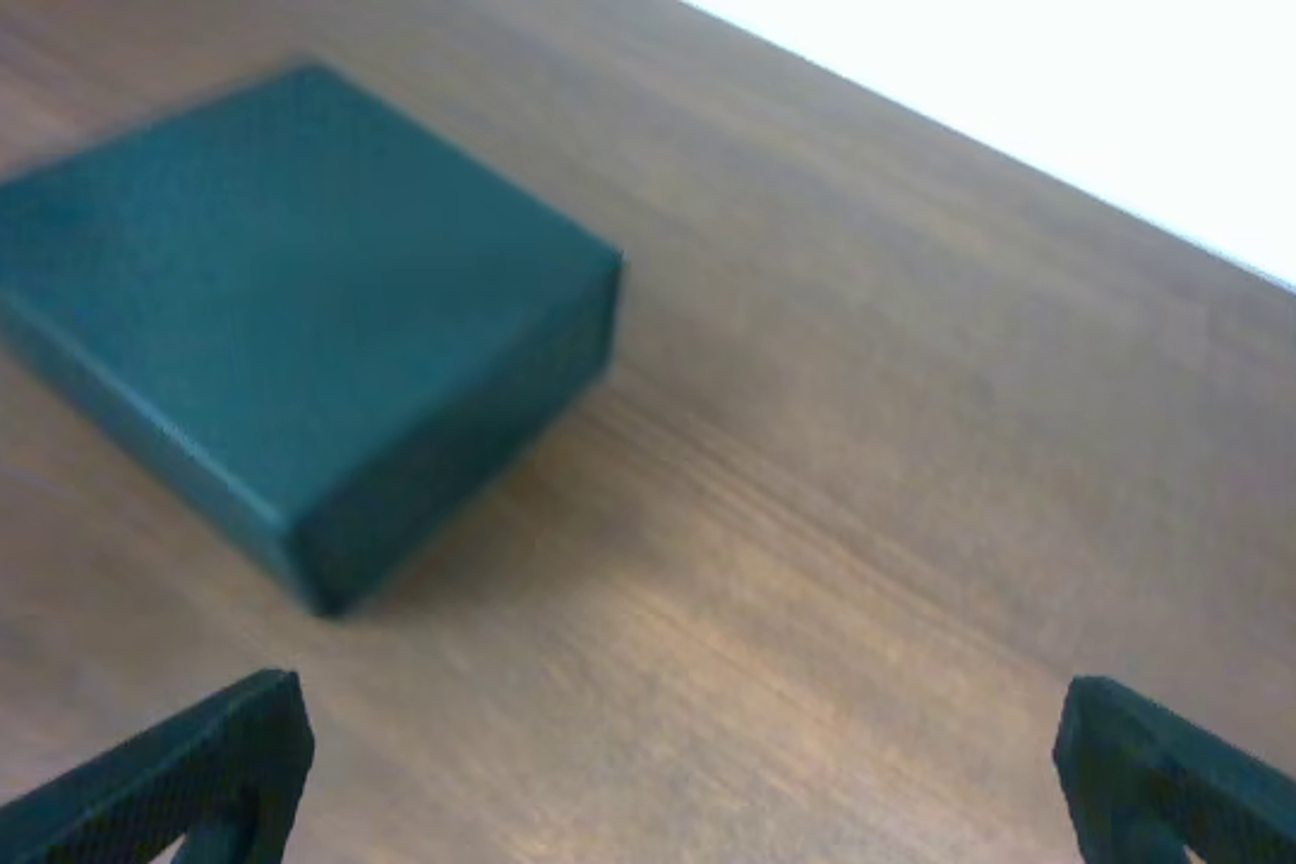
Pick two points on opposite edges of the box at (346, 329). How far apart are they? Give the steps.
Real size ≈ 21.6 cm
Edges: (121, 137), (504, 464)
Size in the image = √((504 − 121)² + (464 − 137)²) = 504 px
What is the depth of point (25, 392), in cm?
35.0
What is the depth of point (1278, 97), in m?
0.510
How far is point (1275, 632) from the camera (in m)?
0.392
